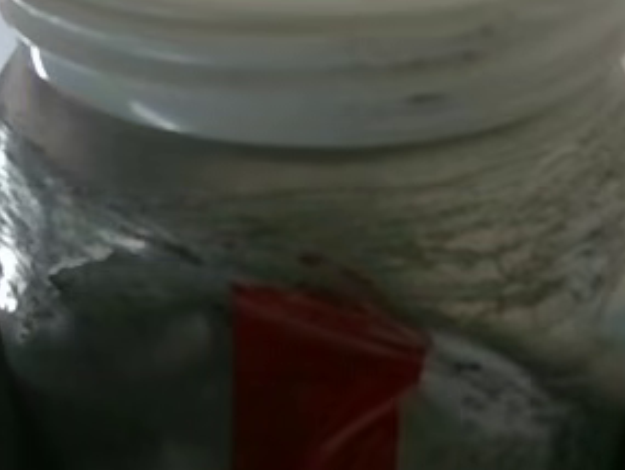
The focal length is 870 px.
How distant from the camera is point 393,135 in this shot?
0.181ft

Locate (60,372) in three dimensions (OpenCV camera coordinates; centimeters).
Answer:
(-1.8, 1.0, 6.3)

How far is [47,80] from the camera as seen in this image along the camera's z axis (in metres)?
0.059

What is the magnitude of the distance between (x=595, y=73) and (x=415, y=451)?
0.028 m

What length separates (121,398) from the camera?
0.062m

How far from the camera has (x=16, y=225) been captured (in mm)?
62

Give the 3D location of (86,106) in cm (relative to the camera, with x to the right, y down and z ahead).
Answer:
(-1.5, -0.9, 5.7)

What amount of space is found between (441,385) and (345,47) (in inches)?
0.91

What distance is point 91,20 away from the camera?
54mm

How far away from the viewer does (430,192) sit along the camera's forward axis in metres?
0.056

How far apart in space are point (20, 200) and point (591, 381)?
0.042 meters

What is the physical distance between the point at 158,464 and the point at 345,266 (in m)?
0.020

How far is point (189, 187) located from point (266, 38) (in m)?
0.011

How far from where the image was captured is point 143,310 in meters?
0.058

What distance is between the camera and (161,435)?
0.203 ft

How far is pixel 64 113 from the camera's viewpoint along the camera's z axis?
0.058 meters

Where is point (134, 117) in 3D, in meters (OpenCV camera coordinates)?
(-0.012, -0.008, 0.056)
